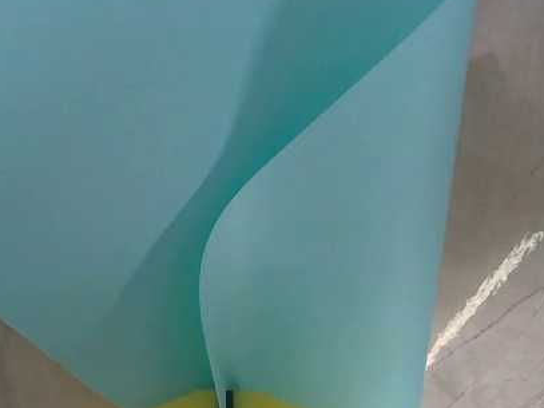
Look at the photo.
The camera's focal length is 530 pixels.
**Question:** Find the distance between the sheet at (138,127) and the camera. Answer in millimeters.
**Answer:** Around 79 mm.

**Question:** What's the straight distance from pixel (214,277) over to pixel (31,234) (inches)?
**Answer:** I get 1.2 in.

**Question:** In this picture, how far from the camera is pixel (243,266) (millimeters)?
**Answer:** Roughly 89 mm from the viewpoint.

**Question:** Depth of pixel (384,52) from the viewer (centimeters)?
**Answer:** Maybe 9.4 cm.

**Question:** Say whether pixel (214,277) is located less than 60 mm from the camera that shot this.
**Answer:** no

